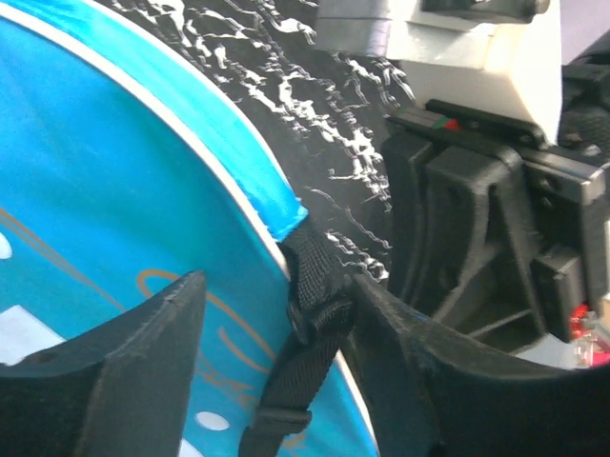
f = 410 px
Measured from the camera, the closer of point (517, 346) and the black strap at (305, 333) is the black strap at (305, 333).
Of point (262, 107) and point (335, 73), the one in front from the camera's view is point (262, 107).
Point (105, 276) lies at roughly 149 mm from the camera.
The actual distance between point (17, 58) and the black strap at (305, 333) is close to 111 mm.
